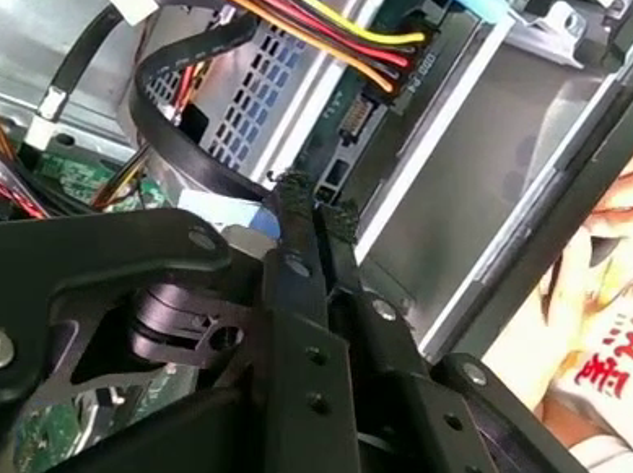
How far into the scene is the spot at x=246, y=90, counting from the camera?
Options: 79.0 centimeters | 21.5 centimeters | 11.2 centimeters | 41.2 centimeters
21.5 centimeters
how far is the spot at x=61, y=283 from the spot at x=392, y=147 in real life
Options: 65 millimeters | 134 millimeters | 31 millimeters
134 millimeters
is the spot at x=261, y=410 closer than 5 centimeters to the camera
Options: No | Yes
No
